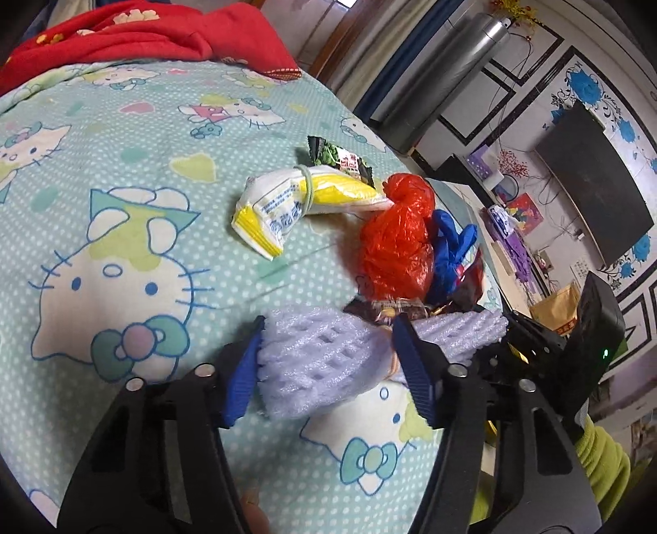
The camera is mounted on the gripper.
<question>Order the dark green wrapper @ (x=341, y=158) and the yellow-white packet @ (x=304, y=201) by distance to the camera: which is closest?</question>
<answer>The yellow-white packet.</answer>
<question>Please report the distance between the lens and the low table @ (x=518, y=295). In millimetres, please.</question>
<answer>817 millimetres.</answer>
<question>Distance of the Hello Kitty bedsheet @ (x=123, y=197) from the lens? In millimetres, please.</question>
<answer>112 millimetres.</answer>
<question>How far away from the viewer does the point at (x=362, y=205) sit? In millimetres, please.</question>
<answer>171 millimetres.</answer>
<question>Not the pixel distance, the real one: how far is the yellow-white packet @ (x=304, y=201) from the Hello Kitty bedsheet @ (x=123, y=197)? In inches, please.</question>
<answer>4.6 inches.</answer>
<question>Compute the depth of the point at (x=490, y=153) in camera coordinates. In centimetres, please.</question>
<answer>180.4 centimetres.</answer>
